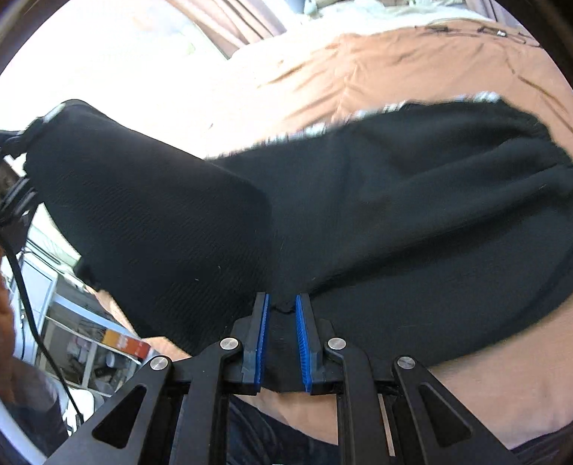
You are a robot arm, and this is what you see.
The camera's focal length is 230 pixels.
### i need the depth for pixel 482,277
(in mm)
Approximately 111 mm.

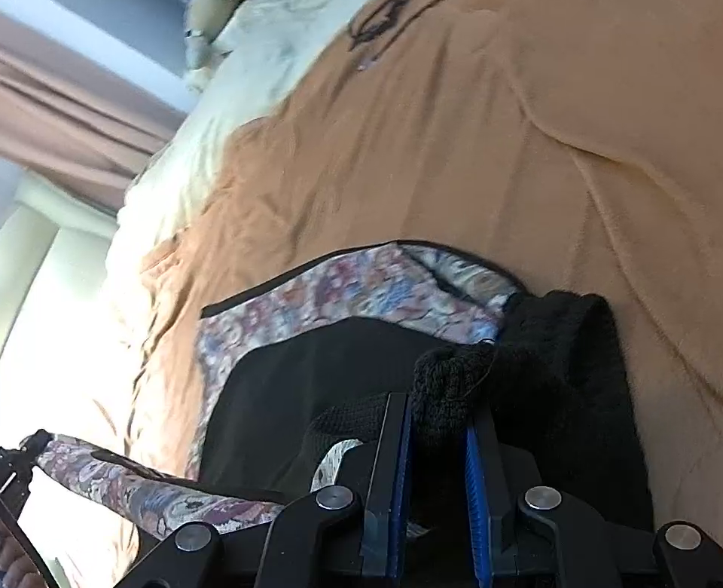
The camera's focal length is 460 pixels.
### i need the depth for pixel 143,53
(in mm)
Approximately 1375 mm.

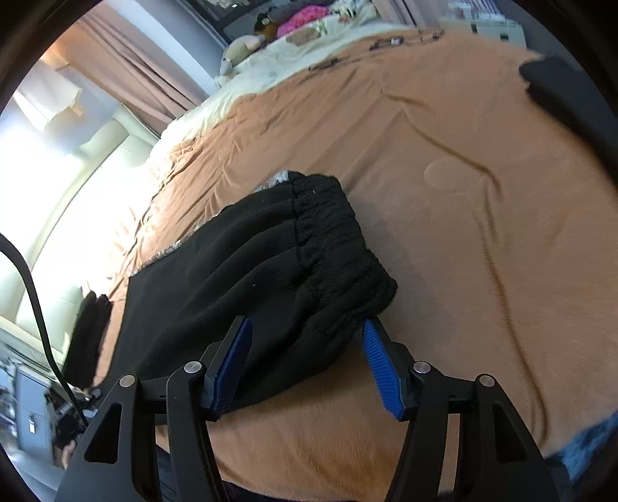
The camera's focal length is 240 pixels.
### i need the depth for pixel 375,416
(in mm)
Approximately 149 mm.

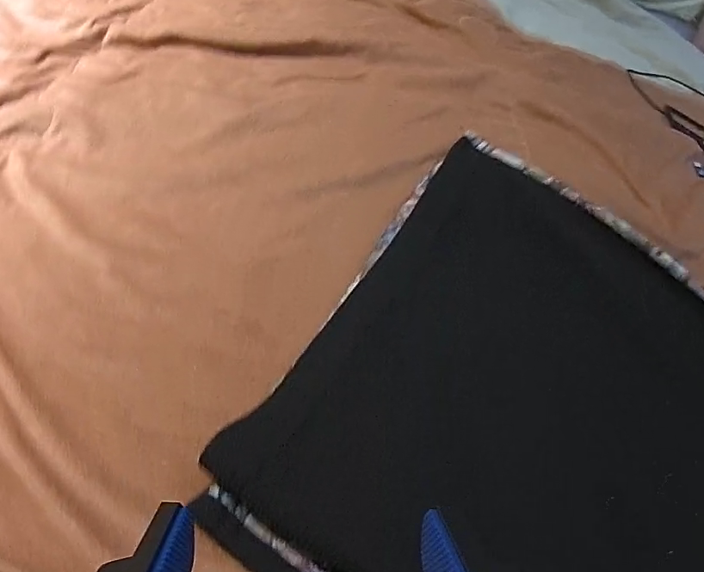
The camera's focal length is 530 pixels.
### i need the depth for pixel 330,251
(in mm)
Approximately 303 mm.

